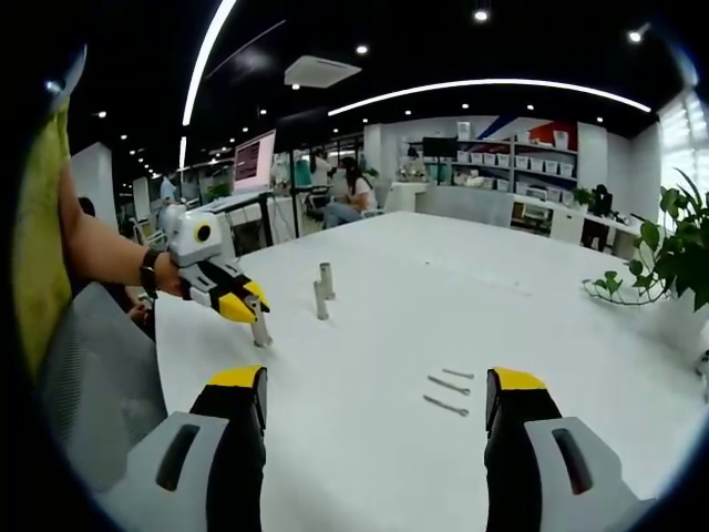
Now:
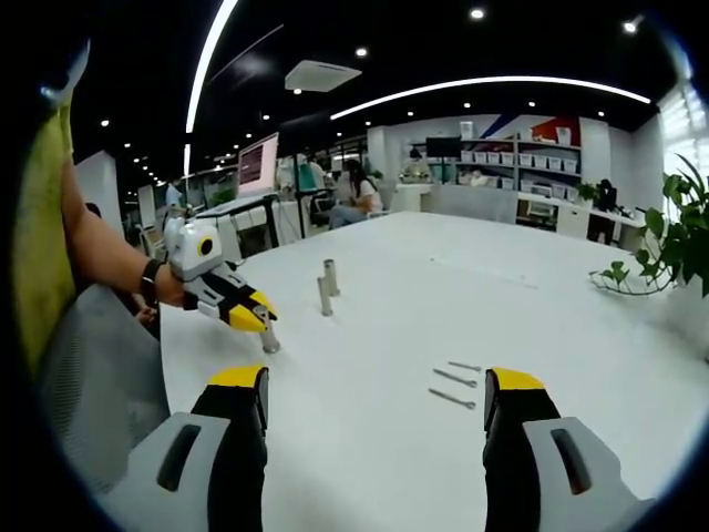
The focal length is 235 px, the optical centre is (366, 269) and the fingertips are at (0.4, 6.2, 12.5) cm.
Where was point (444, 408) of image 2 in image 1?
[438, 414]
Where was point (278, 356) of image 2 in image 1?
[270, 351]
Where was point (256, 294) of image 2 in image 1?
[250, 284]
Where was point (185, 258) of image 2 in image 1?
[182, 243]
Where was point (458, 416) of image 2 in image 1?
[452, 422]
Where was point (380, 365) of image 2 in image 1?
[375, 370]
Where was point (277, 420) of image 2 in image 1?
[274, 420]
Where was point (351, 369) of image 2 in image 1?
[346, 373]
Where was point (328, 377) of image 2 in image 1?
[323, 379]
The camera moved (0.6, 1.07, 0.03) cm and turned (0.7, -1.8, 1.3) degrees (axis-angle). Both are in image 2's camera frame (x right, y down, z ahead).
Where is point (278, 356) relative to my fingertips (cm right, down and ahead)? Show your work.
Same point in image 1: (270, 351)
Lens distortion: small
Without the rotation = (270, 351) rotated by (-0.7, 1.8, -1.3) degrees = (280, 355)
Disparity in x = 280 - 278 = 2 px, too small to triangulate
Estimated depth ≈ 27.7 cm
Right of the camera ≈ -11.6 cm
Down from the camera ≈ 11.4 cm
From the fingertips = (right, down, depth) - fingertips = (-11.6, 11.4, 27.7) - (0.4, 6.2, 12.5) = (-12.0, 5.2, 15.2) cm
Between the fingers? no
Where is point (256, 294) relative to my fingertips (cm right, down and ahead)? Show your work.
Same point in image 1: (250, 284)
Lens distortion: small
Without the rotation = (250, 284) rotated by (-0.7, 1.8, -1.3) degrees = (259, 289)
Disparity in y = 289 - 294 = -5 px, too small to triangulate
Estimated depth ≈ 28.8 cm
Right of the camera ≈ -14.8 cm
Down from the camera ≈ 3.4 cm
From the fingertips = (right, down, depth) - fingertips = (-14.8, 3.4, 28.8) - (0.4, 6.2, 12.5) = (-15.2, -2.8, 16.3) cm
Between the fingers? no
